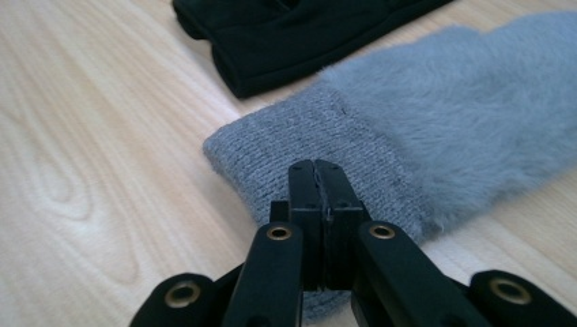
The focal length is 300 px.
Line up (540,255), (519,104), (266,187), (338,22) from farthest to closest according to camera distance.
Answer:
(338,22), (519,104), (540,255), (266,187)

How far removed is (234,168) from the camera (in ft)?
0.367

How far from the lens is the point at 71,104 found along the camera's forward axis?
15.2cm

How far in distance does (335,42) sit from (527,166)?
11.5cm

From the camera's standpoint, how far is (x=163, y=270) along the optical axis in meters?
0.121

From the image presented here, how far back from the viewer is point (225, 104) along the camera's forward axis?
158 millimetres

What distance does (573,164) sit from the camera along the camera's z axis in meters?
0.140

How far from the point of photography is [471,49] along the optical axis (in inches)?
6.67

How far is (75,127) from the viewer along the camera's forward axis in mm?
147

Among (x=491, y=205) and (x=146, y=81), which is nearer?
(x=491, y=205)

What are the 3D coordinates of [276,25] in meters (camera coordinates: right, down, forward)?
(-0.006, -0.078, 0.166)

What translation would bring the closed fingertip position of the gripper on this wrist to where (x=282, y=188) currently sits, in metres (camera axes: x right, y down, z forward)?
(-0.011, 0.001, -0.003)

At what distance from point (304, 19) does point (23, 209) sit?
16.9cm

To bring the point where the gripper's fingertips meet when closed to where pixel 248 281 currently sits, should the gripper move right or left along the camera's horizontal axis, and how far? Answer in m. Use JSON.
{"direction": "left", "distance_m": 0.016}

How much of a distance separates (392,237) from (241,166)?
0.062 metres

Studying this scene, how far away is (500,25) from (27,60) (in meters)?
0.293

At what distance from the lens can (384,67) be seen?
0.162 metres

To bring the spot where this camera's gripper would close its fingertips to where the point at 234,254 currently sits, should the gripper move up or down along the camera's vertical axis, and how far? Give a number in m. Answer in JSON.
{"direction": "down", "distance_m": 0.030}

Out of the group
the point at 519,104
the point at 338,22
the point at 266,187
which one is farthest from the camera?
the point at 338,22

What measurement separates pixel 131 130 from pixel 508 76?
0.667ft

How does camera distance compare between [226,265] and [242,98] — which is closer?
[226,265]

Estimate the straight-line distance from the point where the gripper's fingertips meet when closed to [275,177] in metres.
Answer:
0.014

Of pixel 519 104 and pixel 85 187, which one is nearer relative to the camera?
pixel 85 187

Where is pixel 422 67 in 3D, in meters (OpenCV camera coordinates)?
(0.075, -0.053, 0.162)

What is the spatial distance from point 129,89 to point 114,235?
0.079m

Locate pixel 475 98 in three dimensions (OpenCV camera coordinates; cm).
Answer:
(10.0, -3.5, 15.6)

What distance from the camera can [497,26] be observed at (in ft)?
0.645
